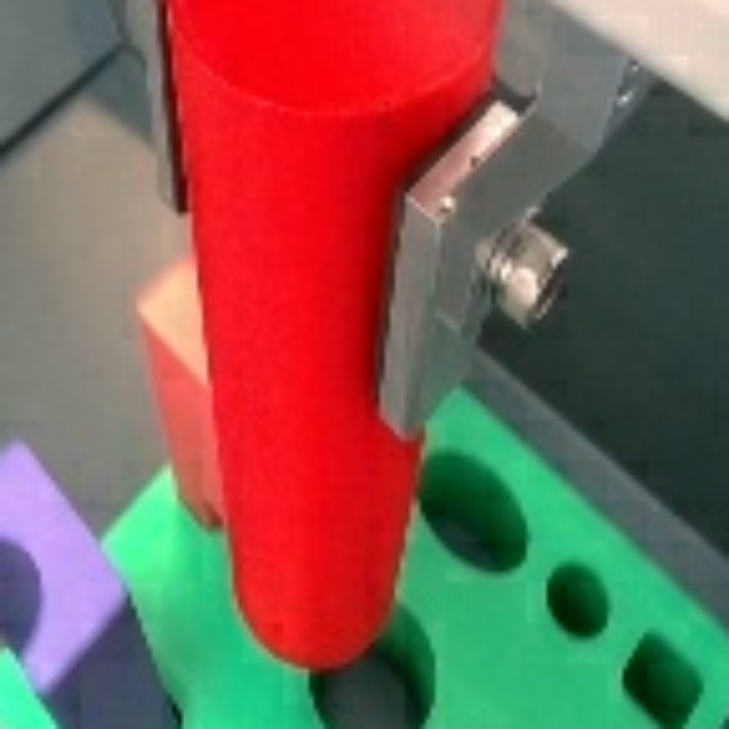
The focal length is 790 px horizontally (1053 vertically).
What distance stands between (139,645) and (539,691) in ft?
0.543

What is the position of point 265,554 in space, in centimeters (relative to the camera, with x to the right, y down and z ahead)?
(-2.4, 3.4, 18.6)

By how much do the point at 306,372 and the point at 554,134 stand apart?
0.055 meters

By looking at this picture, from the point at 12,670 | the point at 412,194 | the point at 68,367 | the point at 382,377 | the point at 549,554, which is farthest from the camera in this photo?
the point at 68,367

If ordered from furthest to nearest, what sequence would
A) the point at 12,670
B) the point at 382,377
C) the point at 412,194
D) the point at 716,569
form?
the point at 716,569
the point at 12,670
the point at 382,377
the point at 412,194

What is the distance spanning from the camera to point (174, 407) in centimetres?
29.6

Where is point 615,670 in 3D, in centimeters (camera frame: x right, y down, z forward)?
(10.1, 9.4, 33.1)

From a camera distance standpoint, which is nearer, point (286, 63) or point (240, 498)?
point (286, 63)

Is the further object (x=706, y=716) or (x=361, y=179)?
(x=706, y=716)

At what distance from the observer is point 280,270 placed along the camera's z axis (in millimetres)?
129

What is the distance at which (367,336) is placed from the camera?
0.462 ft

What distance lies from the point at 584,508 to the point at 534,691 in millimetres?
70

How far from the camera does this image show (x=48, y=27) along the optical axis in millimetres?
540

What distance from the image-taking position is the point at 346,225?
122 millimetres

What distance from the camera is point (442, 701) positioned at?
32.1 centimetres

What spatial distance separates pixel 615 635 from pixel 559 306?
0.425 ft

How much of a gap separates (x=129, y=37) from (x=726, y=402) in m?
0.425

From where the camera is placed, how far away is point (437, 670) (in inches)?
12.84

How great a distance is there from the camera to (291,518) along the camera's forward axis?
0.568ft

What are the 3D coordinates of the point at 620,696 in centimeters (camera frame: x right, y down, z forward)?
(10.2, 10.1, 32.6)

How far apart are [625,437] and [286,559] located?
0.919ft

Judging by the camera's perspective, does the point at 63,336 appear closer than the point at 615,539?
No

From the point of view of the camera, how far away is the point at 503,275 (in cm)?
11.5
